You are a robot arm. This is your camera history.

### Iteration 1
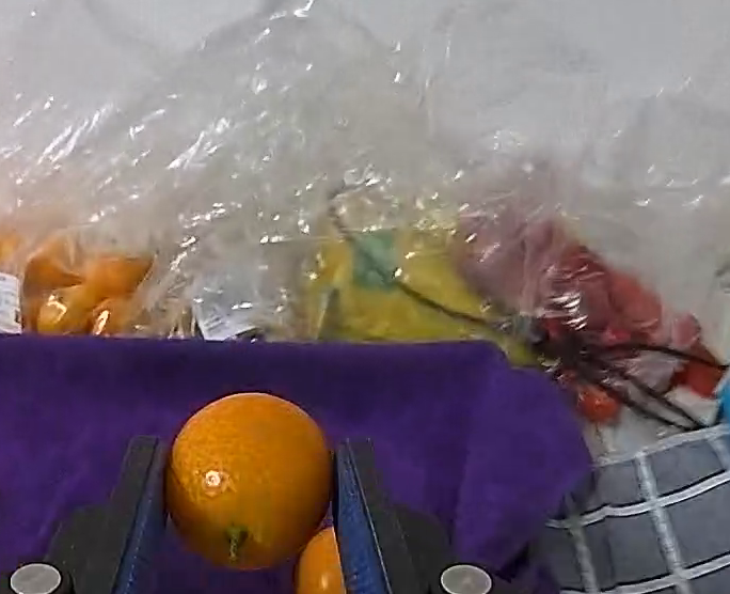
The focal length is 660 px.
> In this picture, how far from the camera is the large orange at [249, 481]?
10.4 cm.
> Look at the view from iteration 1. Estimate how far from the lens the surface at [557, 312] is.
34.0 cm.

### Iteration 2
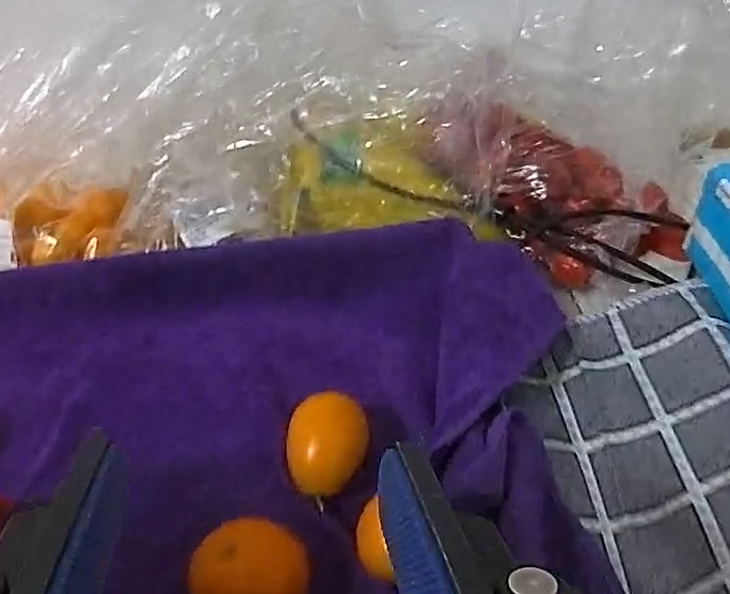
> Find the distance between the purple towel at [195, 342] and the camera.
33.2 cm.
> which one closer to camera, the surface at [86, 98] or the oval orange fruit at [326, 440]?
The oval orange fruit at [326, 440].
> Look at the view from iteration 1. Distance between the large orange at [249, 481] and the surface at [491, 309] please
25.4 cm.
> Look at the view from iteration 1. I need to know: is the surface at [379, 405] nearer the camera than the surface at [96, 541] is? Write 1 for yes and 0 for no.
0

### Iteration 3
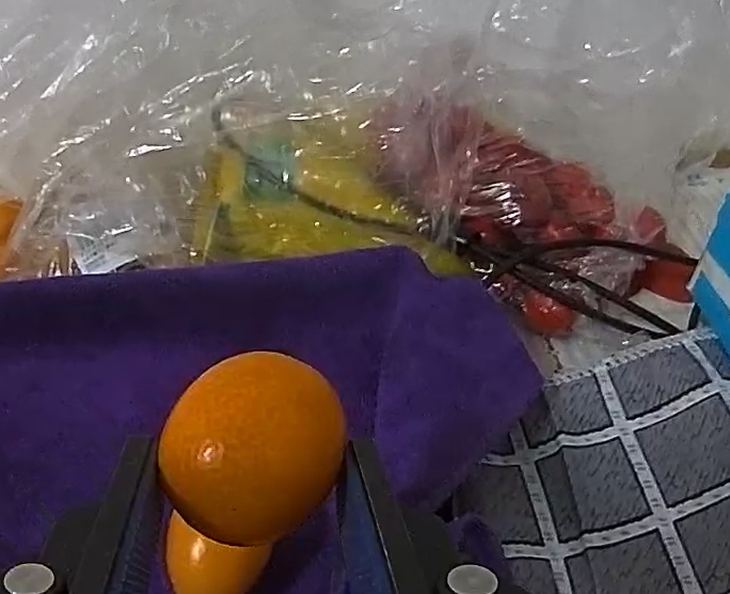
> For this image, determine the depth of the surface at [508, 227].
28.6 cm.
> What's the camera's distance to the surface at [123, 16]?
29.8 cm.
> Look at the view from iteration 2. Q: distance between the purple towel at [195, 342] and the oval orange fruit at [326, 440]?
11.6 cm.
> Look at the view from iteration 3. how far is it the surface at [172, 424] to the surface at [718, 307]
21.9 cm.
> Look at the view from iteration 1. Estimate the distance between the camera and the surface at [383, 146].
32.4 cm.
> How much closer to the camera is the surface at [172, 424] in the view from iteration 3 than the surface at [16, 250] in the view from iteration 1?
27.2 cm.
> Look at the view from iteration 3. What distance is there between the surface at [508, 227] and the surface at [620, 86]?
10.8 cm.
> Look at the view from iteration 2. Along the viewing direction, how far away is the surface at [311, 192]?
36.6 cm.
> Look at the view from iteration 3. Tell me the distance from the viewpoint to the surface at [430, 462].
18.9 cm.
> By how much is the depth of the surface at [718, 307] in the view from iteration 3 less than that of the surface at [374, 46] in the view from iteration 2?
9.2 cm.
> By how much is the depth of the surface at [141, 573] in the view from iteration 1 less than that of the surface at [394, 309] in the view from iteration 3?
16.5 cm.
